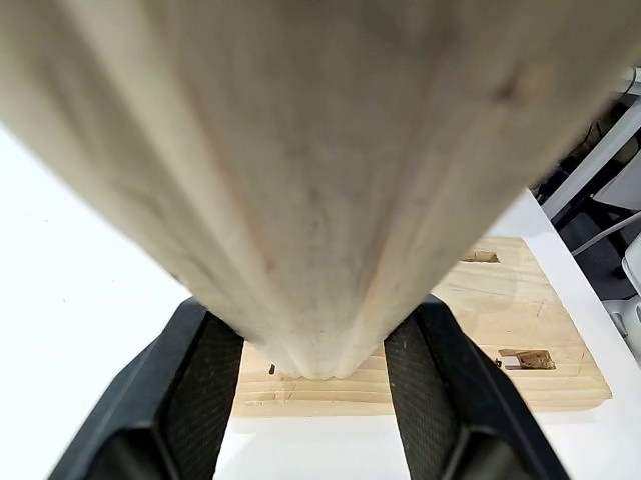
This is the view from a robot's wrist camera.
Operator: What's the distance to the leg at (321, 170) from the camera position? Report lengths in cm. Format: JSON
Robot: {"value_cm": 5.8}
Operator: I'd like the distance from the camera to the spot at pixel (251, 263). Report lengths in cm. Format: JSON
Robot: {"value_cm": 6.7}
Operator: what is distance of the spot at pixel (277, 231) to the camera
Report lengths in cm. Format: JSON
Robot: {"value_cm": 6.3}
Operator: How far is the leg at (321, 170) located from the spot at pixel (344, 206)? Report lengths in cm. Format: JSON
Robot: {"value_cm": 0.8}
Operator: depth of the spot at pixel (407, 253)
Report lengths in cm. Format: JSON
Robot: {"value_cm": 6.7}
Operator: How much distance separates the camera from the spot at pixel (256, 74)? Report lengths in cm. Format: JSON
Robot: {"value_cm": 5.3}
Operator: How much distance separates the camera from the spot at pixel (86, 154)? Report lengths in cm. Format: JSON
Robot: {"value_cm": 6.3}
